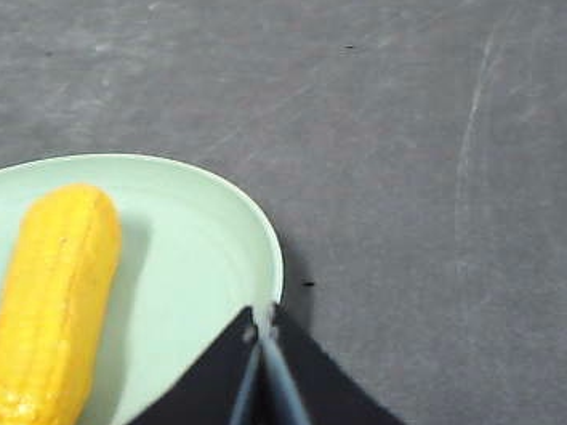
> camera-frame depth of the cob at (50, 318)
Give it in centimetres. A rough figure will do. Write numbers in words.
Twenty-five centimetres
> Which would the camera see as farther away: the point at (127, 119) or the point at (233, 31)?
The point at (233, 31)
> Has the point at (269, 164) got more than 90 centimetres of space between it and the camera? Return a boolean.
False
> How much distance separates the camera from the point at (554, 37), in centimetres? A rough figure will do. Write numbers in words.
Forty-nine centimetres
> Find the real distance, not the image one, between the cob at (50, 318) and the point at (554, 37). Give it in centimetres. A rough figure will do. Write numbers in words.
Thirty-nine centimetres
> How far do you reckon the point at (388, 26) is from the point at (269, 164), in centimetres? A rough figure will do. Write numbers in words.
Twenty centimetres
